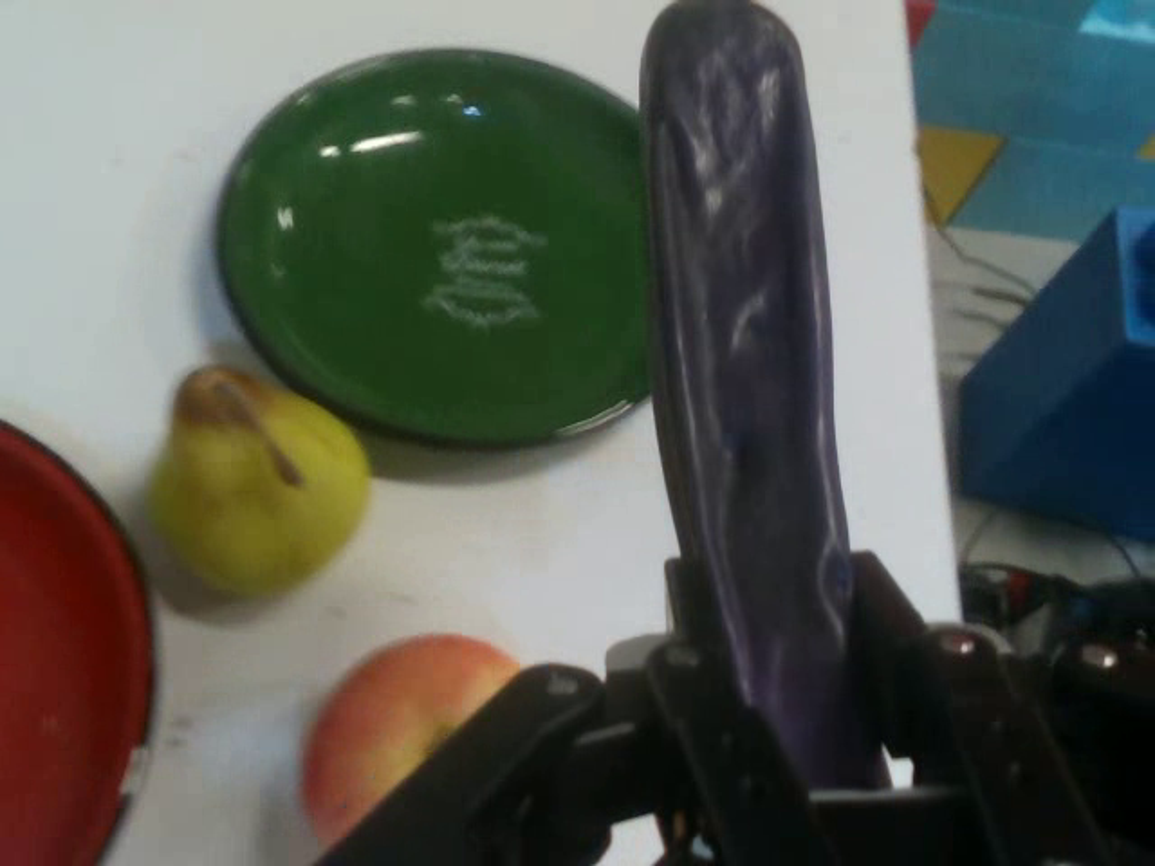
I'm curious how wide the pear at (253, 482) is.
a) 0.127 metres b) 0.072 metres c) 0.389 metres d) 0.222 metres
b

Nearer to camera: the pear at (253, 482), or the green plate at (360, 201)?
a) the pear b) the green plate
a

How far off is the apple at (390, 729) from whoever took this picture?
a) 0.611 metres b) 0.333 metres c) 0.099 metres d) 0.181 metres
b

